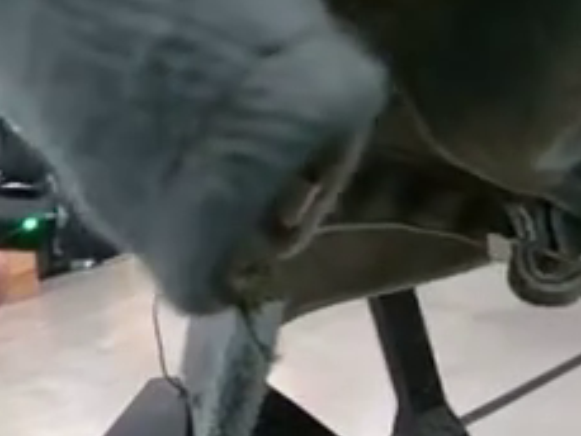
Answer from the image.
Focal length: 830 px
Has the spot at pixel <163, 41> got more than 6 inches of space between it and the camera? No
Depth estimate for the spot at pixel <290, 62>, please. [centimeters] I'd say 6.2 centimeters.
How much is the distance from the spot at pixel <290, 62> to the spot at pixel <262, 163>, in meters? Approximately 0.008 meters.
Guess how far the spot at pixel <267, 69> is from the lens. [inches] I'd say 2.4 inches.
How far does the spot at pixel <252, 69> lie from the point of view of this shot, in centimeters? 6.1 centimeters from the camera.
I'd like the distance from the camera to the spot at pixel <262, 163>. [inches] Roughly 2.4 inches from the viewpoint.
